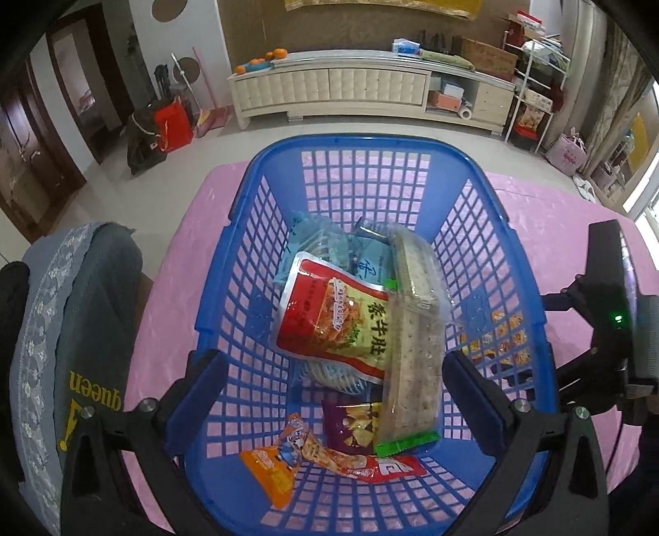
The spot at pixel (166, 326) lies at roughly 23.7 cm from the camera.
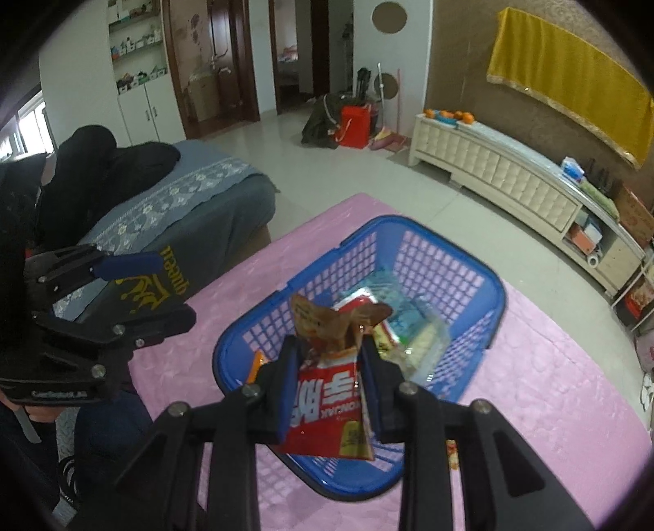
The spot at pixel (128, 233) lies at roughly 47.6 cm from the camera.
